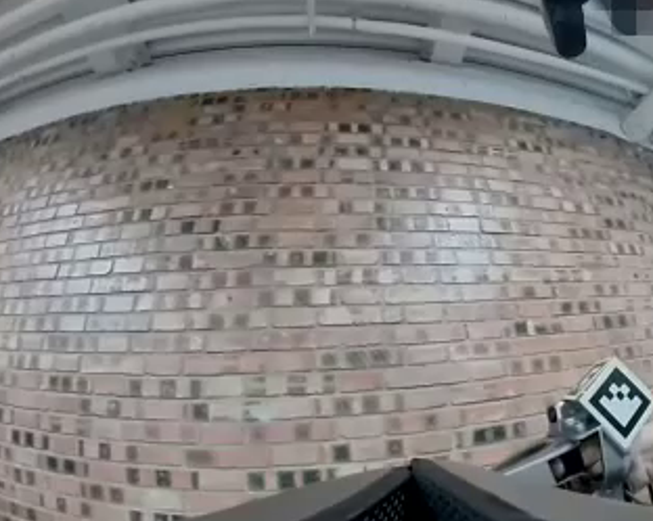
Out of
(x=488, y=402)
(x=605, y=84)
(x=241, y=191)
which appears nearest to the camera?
(x=488, y=402)

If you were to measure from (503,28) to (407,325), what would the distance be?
4.682 feet

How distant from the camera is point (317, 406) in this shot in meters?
0.78

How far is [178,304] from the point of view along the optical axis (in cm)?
93.0

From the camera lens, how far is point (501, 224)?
98.2cm

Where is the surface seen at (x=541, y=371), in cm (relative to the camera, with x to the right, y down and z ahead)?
(63.6, 33.2, 76.0)

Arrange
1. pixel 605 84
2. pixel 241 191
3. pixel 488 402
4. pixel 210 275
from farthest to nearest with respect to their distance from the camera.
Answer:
pixel 605 84
pixel 241 191
pixel 210 275
pixel 488 402

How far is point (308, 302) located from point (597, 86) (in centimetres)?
198.5

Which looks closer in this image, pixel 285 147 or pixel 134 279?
pixel 134 279

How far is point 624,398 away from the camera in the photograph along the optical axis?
181 mm

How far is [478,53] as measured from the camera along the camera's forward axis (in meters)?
1.35

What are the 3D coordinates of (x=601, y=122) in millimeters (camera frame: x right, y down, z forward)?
(1412, -820, 1234)

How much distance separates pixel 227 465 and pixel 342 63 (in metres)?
1.58

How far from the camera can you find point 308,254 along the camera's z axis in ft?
3.18

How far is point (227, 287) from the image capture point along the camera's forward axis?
941 mm

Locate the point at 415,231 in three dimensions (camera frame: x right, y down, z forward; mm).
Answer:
(280, -99, 984)

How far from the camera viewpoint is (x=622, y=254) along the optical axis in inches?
35.84

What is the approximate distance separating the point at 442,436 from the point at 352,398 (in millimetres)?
267

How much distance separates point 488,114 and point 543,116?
1.055 ft

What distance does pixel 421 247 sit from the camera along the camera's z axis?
3.139 feet

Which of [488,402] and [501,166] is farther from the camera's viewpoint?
[501,166]

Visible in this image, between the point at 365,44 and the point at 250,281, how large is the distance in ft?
4.53

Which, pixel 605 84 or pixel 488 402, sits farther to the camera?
pixel 605 84
